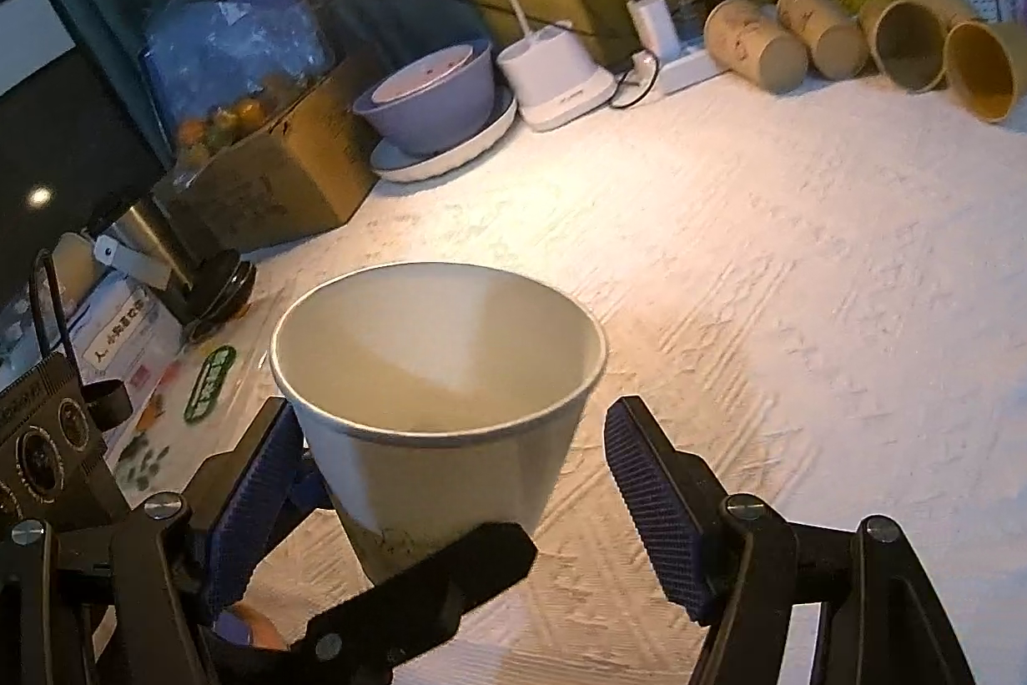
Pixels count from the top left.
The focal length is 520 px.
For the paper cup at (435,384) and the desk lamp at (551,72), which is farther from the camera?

The desk lamp

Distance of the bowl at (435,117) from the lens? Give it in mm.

~490 mm

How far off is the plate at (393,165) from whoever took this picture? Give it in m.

~0.546 m

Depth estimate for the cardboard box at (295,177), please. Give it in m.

~0.494 m

